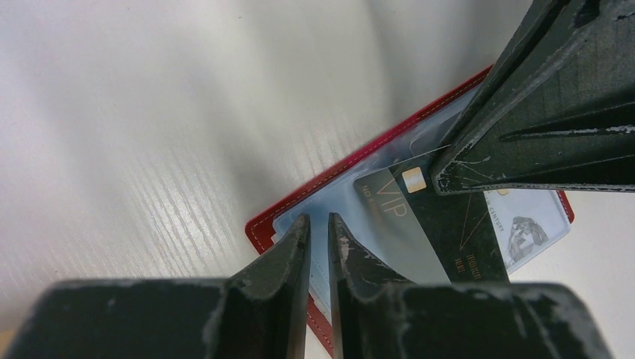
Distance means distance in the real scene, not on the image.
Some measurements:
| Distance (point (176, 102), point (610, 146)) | 16.4 cm |
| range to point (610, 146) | 10.6 cm |
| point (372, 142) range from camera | 15.9 cm |
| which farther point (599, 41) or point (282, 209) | point (282, 209) |
